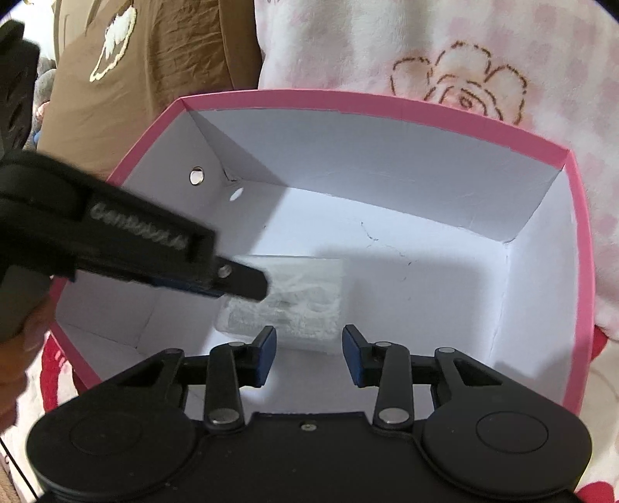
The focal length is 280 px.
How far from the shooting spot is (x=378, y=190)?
0.215m

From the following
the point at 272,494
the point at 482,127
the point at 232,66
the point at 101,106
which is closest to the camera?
the point at 272,494

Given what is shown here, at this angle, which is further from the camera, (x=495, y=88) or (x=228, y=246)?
(x=228, y=246)

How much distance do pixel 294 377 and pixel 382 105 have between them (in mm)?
184

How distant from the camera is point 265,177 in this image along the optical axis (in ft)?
0.865

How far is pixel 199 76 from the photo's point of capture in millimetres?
219

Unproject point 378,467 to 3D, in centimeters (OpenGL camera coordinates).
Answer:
(1.3, -3.7, -4.2)

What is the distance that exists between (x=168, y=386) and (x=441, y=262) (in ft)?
0.646

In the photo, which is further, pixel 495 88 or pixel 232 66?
pixel 232 66

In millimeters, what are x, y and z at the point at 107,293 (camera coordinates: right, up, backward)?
(-159, -20, -188)

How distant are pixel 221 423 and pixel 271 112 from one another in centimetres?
18.8

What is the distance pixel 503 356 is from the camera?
14.2 cm

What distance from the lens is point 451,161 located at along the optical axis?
0.153 metres

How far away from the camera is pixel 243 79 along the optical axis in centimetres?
23.6

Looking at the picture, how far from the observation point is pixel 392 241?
0.218m

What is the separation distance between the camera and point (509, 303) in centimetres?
16.3

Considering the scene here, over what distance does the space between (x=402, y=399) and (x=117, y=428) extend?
0.067m
